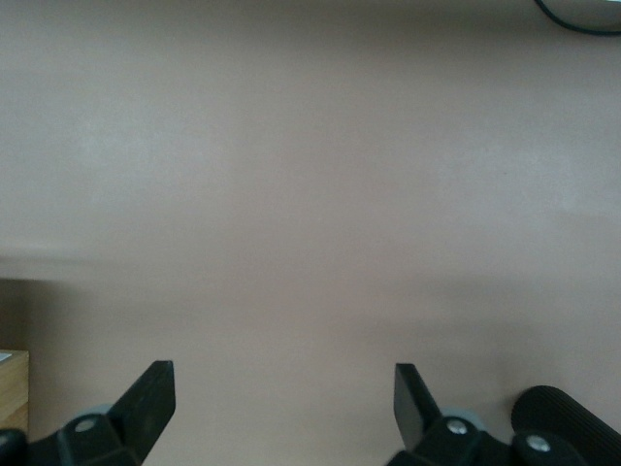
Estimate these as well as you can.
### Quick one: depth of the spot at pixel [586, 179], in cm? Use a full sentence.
The z-distance from the camera to the spot at pixel [586, 179] is 52.3 cm.

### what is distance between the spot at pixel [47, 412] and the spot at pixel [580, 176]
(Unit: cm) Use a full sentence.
The real-world distance between the spot at pixel [47, 412] and the spot at pixel [580, 176] is approximately 83.1 cm.

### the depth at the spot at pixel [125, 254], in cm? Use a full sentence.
Along the camera's viewing axis, the spot at pixel [125, 254] is 51.9 cm out.

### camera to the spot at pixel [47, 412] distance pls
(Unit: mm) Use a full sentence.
The distance between the lens and the spot at pixel [47, 412] is 536 mm.

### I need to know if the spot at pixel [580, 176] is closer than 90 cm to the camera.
yes

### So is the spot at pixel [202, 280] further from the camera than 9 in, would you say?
yes

